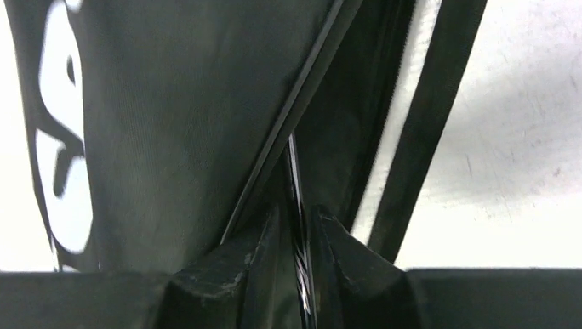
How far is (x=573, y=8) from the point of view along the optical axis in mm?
140

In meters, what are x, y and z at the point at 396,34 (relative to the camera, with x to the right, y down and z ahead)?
(0.049, -0.060, 0.169)

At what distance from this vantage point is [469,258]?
186 millimetres

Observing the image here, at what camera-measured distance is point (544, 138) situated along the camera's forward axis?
15.7 cm

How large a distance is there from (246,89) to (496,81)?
0.359ft

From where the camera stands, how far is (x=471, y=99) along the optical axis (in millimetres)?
164

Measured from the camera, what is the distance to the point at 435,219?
187 millimetres

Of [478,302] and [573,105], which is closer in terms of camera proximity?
[478,302]

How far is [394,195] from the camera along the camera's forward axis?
192 mm

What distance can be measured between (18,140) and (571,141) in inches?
14.86

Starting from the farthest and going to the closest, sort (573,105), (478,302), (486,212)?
(486,212) > (573,105) > (478,302)

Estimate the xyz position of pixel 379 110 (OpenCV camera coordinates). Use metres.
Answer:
(0.044, -0.027, 0.182)

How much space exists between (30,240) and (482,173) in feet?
1.254

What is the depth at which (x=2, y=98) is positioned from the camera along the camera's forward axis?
0.299 metres

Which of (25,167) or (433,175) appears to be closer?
(433,175)

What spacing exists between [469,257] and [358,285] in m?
0.144

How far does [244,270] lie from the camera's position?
0.272ft

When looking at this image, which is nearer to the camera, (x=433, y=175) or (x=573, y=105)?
(x=573, y=105)

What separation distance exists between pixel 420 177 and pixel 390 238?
39 millimetres

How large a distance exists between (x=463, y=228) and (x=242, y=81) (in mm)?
130

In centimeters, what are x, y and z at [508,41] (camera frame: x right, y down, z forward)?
(9.2, -5.2, 15.2)

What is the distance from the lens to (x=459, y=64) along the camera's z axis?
0.162 metres

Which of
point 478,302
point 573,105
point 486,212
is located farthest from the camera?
point 486,212
